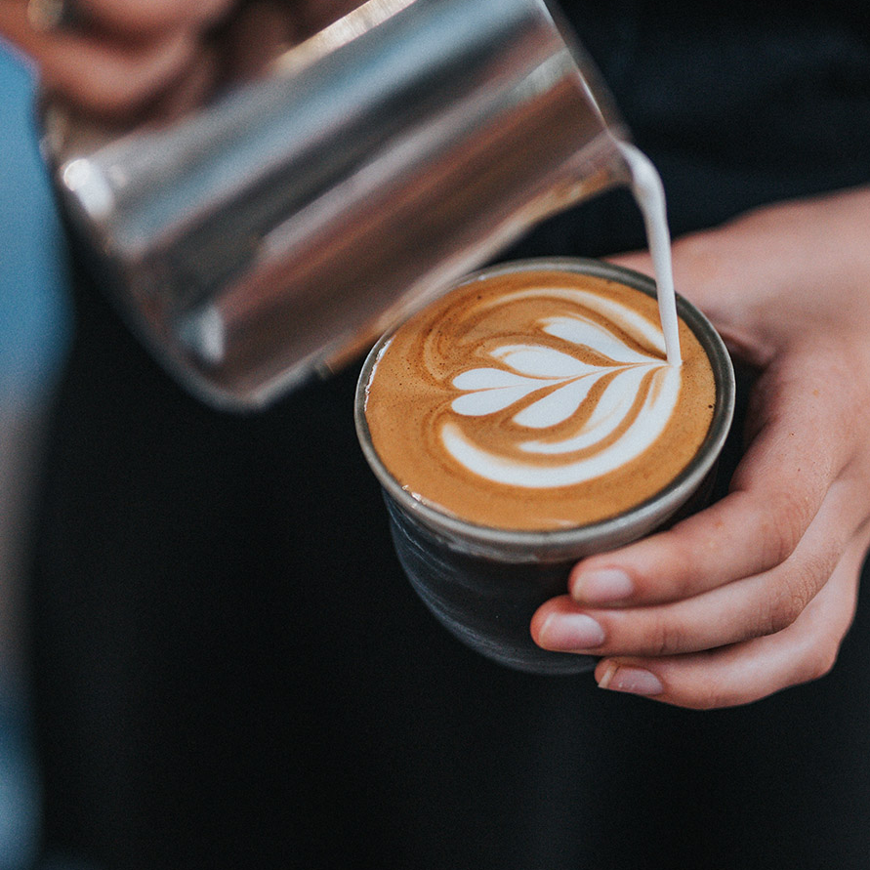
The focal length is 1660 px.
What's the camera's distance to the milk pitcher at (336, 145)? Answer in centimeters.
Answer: Somewhere near 30 centimeters.
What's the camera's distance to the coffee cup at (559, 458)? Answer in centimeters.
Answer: Somewhere near 36 centimeters.
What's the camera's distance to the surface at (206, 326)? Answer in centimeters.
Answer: Somewhere near 30 centimeters.
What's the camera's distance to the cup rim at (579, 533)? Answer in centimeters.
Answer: Somewhere near 33 centimeters.
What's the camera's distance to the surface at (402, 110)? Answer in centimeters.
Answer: Somewhere near 30 centimeters.
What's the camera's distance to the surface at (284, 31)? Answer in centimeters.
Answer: Somewhere near 29 centimeters.
